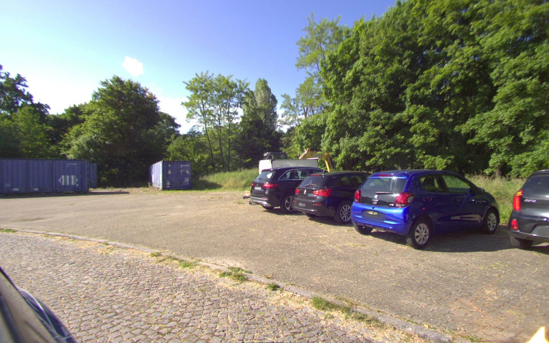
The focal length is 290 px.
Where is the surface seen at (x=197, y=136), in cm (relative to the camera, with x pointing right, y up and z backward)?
(-983, 446, -3853)

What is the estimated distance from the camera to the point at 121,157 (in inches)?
1389

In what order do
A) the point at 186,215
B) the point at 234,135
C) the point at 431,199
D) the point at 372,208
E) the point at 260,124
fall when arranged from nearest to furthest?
the point at 431,199, the point at 372,208, the point at 186,215, the point at 234,135, the point at 260,124

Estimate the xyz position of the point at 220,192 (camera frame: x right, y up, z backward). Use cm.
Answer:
(-406, -173, -2316)

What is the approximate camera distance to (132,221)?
9896 millimetres

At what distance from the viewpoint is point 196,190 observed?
2567 cm

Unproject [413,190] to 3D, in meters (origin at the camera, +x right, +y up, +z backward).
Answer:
(2.70, -0.37, -5.36)

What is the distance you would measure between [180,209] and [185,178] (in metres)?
12.9

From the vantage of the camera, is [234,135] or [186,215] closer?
[186,215]

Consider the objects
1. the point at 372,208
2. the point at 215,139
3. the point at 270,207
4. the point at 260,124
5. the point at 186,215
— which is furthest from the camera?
the point at 260,124

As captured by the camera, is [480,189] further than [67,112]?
No

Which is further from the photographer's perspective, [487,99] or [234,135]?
[234,135]

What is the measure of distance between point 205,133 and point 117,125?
1097 cm

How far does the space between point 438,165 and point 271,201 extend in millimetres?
13673

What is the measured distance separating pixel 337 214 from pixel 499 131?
13.5 metres

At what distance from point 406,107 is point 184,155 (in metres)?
40.2

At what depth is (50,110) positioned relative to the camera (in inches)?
2679

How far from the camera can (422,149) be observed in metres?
19.1

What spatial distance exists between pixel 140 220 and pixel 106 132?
95.6ft

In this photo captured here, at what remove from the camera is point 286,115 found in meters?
38.7

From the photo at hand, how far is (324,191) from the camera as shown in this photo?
25.4ft

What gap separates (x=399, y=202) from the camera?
5330 mm

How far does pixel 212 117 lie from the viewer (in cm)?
4298
